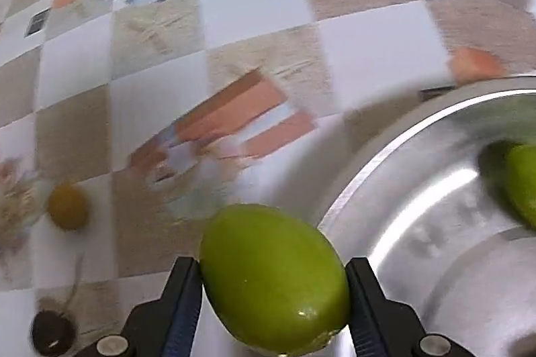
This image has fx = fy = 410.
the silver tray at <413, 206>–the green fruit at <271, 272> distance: 99 mm
